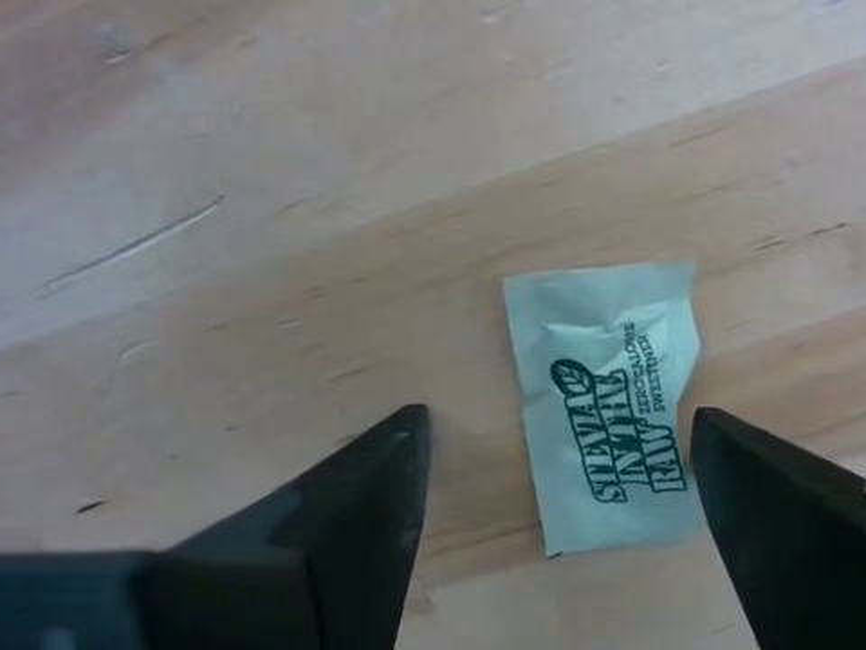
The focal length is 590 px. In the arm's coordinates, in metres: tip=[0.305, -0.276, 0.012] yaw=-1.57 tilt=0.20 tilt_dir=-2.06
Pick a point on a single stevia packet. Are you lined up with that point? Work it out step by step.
Single stevia packet: pixel (610, 405)
Spot straight below the gripper: (563, 429)
Error right in the picture ≈ 0.008 m
Error up in the picture ≈ 0.005 m
Picture right, in the arm's axes = (cos(yaw), sin(yaw)) = (cos(-1.57), sin(-1.57)) = (0.001, -1.000)
Picture up, in the arm's axes = (-sin(yaw), cos(yaw)) = (1.000, 0.001)
Move = error right · picture right + error up · picture up = 0.008 · (0.001, -1.000) + 0.005 · (1.000, 0.001) = (0.005, -0.008) m
Goal = tip + move = (0.305, -0.276) + (0.005, -0.008) = (0.310, -0.284) m
Length of the move = √(0.005² + (-0.008)²) = 0.009 m
Lined up (within 0.02 m)? 0.009 < 0.02, so yes
